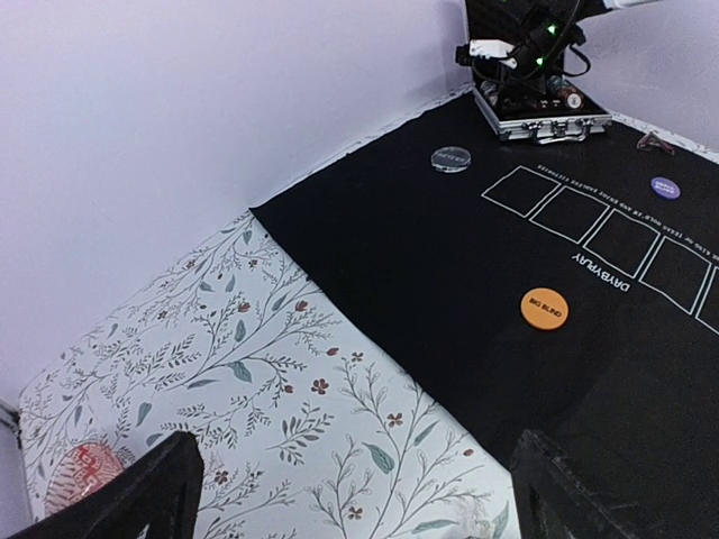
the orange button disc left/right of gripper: right
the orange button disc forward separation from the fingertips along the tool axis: 9.0 inches
